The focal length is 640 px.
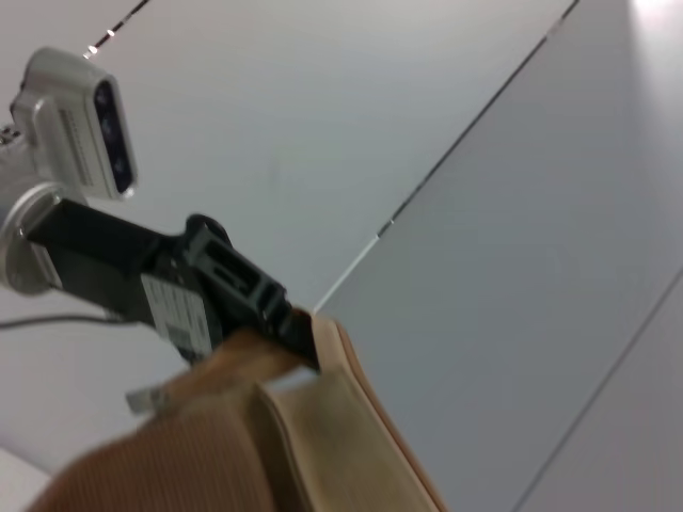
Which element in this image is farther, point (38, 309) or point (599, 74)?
point (599, 74)

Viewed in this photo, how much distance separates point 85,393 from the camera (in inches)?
24.99

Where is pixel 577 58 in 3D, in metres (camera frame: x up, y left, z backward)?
(0.245, -0.280, -0.799)

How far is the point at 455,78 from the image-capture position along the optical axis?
0.829m

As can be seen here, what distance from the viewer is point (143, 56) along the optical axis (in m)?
0.670

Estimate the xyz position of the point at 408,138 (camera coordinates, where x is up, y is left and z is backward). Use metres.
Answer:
(0.150, -0.075, -0.812)

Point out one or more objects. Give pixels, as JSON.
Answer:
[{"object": "bag", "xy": [320, 427]}]

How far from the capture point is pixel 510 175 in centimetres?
75.0

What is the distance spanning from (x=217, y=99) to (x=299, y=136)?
0.102m

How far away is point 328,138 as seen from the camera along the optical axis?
0.767 m

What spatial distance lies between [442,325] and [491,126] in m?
0.252

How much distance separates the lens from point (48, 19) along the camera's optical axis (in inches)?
24.76

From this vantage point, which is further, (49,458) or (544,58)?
(544,58)

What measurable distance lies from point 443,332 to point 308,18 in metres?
0.386

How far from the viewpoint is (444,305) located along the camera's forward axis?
0.706 meters

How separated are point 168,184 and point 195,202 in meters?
0.034

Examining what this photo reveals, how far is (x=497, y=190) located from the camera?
745mm
